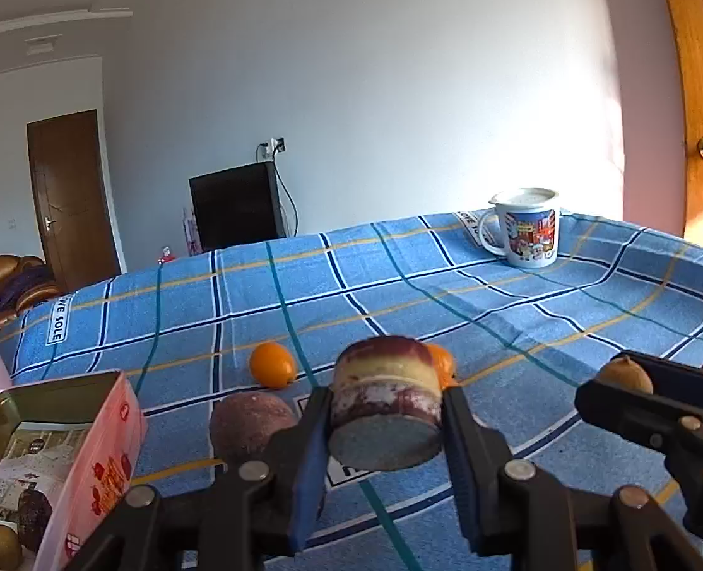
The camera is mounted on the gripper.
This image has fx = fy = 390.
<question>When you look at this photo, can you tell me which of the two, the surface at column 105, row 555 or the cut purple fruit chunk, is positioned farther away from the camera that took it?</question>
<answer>The cut purple fruit chunk</answer>
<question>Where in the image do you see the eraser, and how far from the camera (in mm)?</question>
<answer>Not in view</answer>
